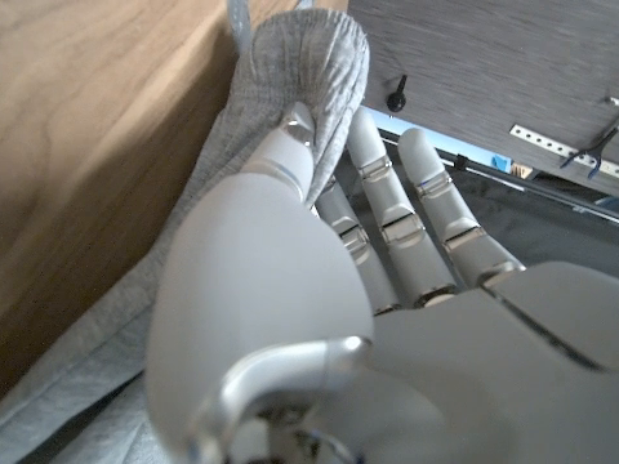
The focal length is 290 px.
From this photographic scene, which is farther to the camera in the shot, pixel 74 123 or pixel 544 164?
pixel 544 164

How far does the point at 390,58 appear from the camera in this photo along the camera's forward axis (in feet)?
4.148

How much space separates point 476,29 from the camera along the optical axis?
3.738ft

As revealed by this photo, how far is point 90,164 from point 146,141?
0.026 m

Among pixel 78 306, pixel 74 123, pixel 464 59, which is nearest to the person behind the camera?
pixel 74 123

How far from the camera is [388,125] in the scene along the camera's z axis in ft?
4.654

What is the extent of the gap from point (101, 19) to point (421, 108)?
1.439 m

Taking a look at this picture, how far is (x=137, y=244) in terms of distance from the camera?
0.136 meters

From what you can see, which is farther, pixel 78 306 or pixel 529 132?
pixel 529 132

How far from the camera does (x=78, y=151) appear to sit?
0.096 metres

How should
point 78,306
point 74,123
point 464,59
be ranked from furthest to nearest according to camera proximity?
1. point 464,59
2. point 78,306
3. point 74,123

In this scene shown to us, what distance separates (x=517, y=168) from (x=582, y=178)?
0.234 meters

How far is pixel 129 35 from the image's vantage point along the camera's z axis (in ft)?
0.329

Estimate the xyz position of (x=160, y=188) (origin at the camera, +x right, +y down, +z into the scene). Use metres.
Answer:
(-0.073, -0.019, 0.140)

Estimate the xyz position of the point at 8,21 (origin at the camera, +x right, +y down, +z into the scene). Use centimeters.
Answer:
(-7.3, -4.7, 7.0)

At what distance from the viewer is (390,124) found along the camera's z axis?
1414mm

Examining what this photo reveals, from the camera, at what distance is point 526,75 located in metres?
1.160

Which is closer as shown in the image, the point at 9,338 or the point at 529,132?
the point at 9,338

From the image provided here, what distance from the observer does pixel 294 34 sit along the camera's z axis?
12.7 centimetres

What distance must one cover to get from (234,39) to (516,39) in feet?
4.530

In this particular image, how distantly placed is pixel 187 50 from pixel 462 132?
146.0 centimetres

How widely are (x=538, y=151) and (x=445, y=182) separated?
151.9 cm

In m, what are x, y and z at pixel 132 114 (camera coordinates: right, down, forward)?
(-0.069, -0.042, 0.111)
